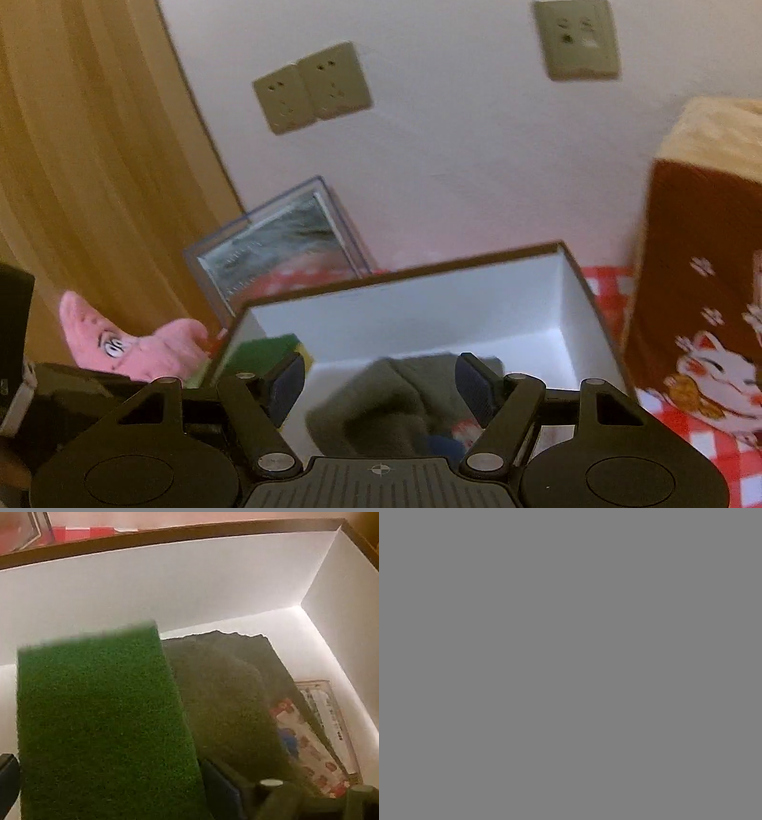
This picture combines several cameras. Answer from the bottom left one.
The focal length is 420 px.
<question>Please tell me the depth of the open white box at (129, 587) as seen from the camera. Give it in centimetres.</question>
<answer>30.5</answer>
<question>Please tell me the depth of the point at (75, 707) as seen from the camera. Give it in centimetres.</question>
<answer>13.5</answer>
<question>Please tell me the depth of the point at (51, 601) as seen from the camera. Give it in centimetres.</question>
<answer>28.2</answer>
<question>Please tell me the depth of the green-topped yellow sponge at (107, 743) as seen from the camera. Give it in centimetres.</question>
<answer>13.0</answer>
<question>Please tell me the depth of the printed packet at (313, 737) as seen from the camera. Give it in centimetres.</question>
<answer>31.8</answer>
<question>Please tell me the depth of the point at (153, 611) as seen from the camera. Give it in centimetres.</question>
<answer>34.0</answer>
